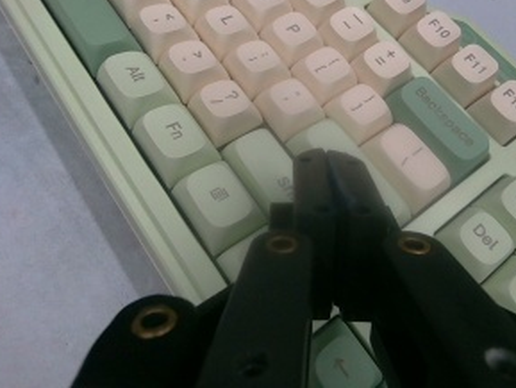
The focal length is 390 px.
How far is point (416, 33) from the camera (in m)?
0.143
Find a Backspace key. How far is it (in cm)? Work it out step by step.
Pixel: (438, 127)
Edge pixels: (403, 84), (476, 168)
Apparent size = sqrt((476 - 403)^2 + (168 - 84)^2) = 111 px
Actual size ≈ 3.6 cm
Distance from the camera = focal length * actual size / apparent size = 390 * 3.6 / 111 = 12.6 cm
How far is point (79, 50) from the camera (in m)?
0.124
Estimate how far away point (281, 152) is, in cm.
11.4
